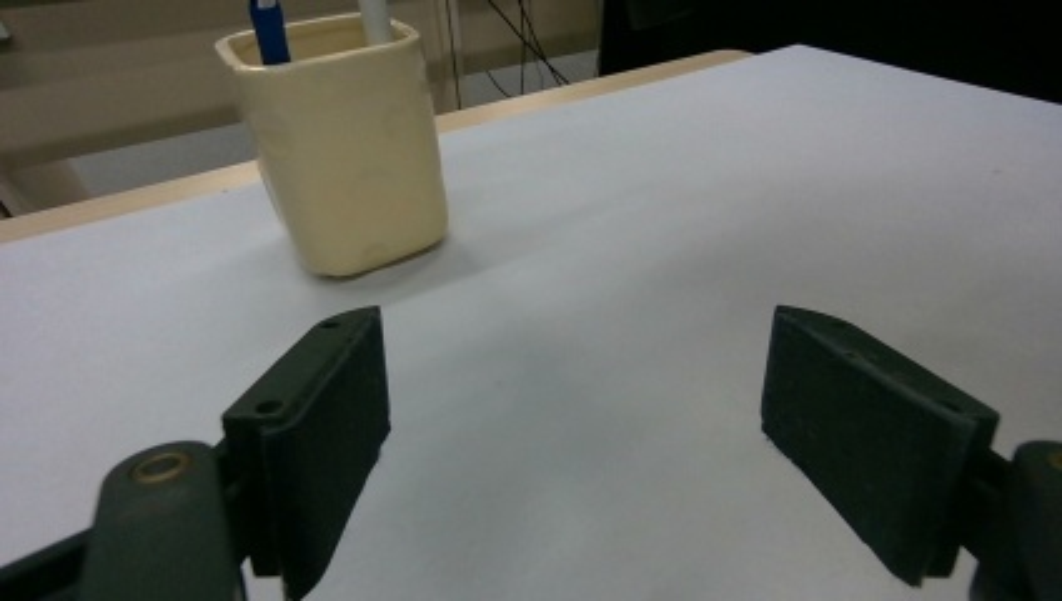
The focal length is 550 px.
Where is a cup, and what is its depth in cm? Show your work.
Position in the image: (349, 164)
Edge pixels: (259, 154), (429, 93)
Apparent size = √((429 - 259)² + (154 - 93)²) = 181 px
Physical size ≈ 8.1 cm
Distance from the camera = focal length × physical size / apparent size = 550 × 8.1 / 181 = 24.6 cm
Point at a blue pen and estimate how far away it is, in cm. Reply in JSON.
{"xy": [266, 26], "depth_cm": 21.2}
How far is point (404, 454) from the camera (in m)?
0.201
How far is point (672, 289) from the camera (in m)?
0.272
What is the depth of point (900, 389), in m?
0.071
